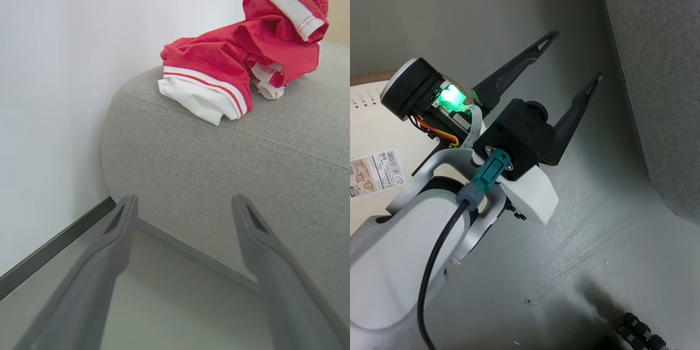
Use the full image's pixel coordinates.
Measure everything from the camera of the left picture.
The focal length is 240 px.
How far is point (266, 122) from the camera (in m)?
0.292
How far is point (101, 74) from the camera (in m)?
0.421
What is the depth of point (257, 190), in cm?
29.0
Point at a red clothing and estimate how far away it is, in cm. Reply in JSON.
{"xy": [228, 62], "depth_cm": 29.0}
